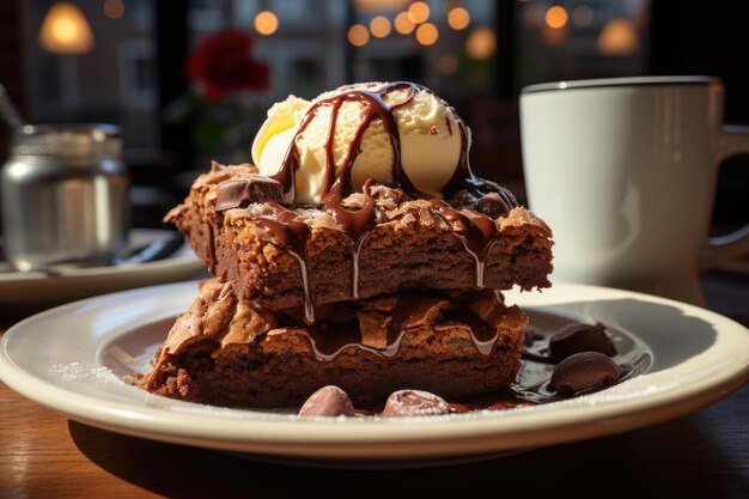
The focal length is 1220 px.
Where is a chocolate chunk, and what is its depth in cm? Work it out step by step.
Position in the image: (414, 405)
Edge pixels: (385, 405), (448, 405)
Size in pixels = 448 - 385 = 63 px
Physical size: about 1.5 cm
Distance from the camera = focal length * physical size / size in pixels = 1220 * 1.5 / 63 = 29.0 cm
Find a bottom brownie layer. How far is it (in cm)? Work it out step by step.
Position in the image: (336, 351)
Edge pixels: (157, 358), (519, 340)
Size in pixels = sqrt((519 - 157)^2 + (358 - 340)^2) = 362 px
Physical size: about 10.0 cm
Distance from the camera = focal length * physical size / size in pixels = 1220 * 10.0 / 362 = 33.7 cm
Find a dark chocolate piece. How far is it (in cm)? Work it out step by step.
Position in the image: (580, 341)
Edge pixels: (549, 342), (610, 340)
Size in pixels = sqrt((610 - 549)^2 + (342 - 340)^2) = 61 px
Physical size: about 1.8 cm
Distance from the camera = focal length * physical size / size in pixels = 1220 * 1.8 / 61 = 36.0 cm
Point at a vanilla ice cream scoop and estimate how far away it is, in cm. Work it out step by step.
Position in the image: (360, 140)
Edge pixels: (253, 147), (468, 135)
Size in pixels = sqrt((468 - 253)^2 + (147 - 135)^2) = 215 px
Physical size: about 6.4 cm
Distance from the camera = focal length * physical size / size in pixels = 1220 * 6.4 / 215 = 36.3 cm
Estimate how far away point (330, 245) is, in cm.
32.3
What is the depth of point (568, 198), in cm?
43.0
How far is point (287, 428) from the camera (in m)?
0.249
